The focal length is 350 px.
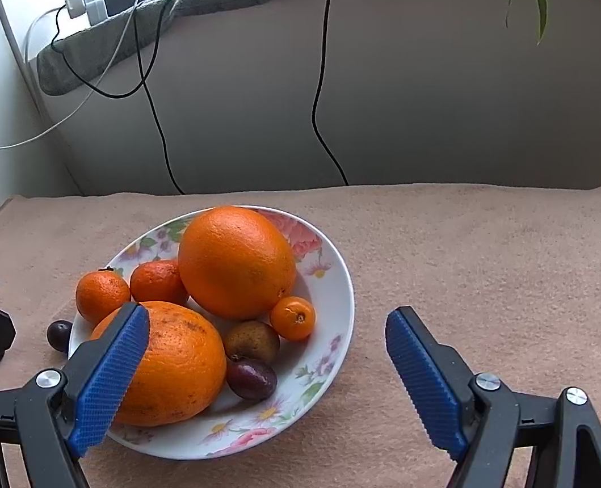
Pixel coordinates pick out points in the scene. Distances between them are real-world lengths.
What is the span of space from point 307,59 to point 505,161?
0.281 m

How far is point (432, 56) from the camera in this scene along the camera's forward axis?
324 millimetres

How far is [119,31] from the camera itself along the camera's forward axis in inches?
13.76

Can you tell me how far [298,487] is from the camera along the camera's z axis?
0.462 ft

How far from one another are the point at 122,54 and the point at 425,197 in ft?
1.339

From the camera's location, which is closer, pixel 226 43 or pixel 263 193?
pixel 263 193

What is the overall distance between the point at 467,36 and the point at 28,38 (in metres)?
0.668

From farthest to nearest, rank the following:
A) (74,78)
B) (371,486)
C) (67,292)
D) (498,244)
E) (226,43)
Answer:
(74,78), (226,43), (67,292), (498,244), (371,486)

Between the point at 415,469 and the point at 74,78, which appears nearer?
the point at 415,469

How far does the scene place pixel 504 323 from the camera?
0.605 ft

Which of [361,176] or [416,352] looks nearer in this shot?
[416,352]

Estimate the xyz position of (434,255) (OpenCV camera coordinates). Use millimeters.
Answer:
(94, 9, 233)

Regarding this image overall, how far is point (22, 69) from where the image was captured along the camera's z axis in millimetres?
402

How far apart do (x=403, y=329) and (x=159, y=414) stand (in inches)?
4.25

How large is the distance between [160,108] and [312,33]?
0.228 meters

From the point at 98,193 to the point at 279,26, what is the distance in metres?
0.461

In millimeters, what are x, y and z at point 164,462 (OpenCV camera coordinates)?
(-70, 122, 154)

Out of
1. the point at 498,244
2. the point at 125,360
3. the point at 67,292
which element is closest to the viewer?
the point at 125,360

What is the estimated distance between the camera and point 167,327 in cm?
14.8

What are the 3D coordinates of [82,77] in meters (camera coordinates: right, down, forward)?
(-0.321, -0.245, 0.402)

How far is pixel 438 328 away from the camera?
0.634 ft

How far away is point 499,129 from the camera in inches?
14.32

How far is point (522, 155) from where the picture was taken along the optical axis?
0.380 meters
